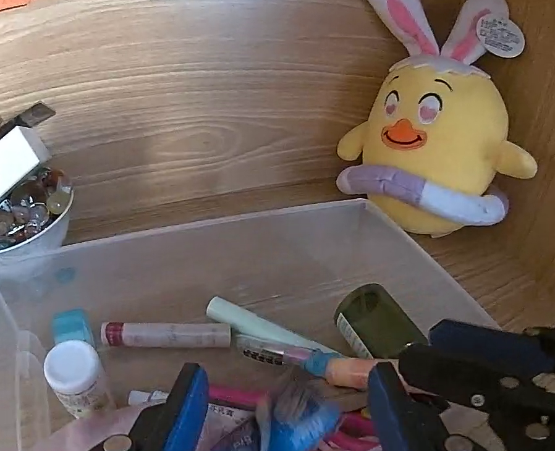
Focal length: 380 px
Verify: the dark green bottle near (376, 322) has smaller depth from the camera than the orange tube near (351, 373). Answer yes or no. no
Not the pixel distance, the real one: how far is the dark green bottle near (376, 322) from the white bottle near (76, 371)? Around 0.16 meters.
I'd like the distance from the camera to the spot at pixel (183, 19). Roughly 0.29 meters from the viewpoint.
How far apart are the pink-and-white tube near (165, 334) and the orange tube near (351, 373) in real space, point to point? approx 0.11 meters
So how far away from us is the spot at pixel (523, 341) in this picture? I'd estimate 0.13 meters.
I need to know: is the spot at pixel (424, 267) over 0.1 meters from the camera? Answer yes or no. yes
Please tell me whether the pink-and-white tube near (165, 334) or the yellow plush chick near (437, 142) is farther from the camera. The yellow plush chick is farther.
